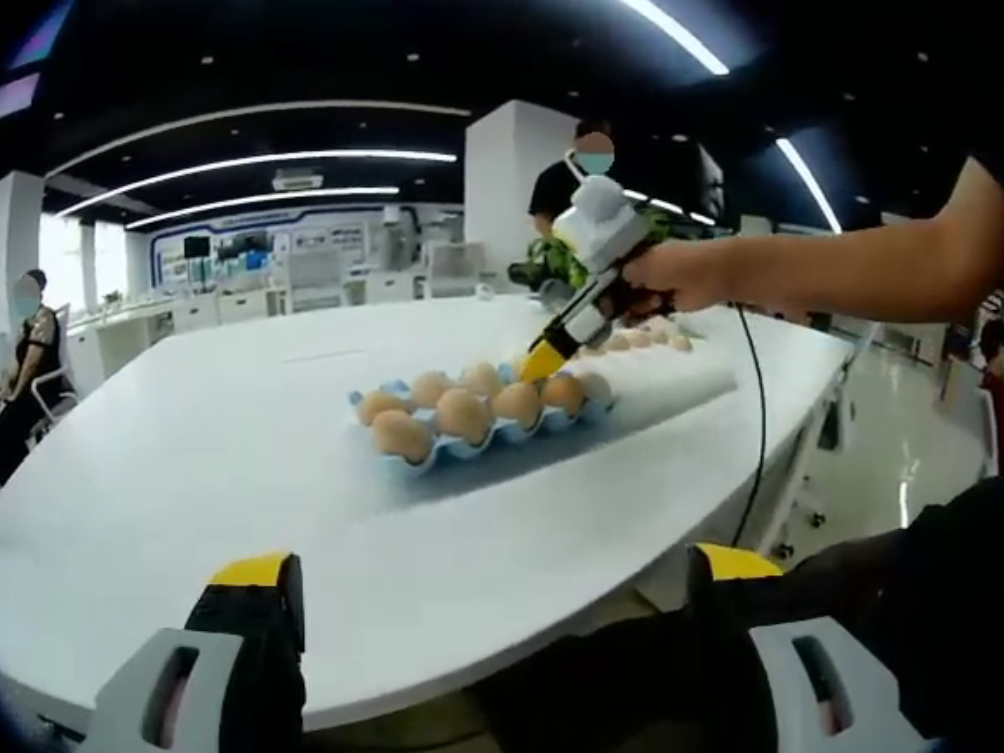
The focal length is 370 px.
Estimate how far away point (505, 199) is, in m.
3.289
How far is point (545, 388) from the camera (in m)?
0.330
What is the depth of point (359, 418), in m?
0.311
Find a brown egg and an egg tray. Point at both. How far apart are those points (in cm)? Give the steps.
Brown egg: at (517, 402), depth ≈ 30.4 cm
Egg tray: at (448, 447), depth ≈ 28.9 cm
Difference in the image plane ≈ 6.6 cm
Depth difference = 30.4 - 28.9 = 1.5 cm
Total distance = sqrt(difference in the image plane^2 + depth difference^2) = sqrt(6.6^2 + 1.5^2) = 6.8 cm
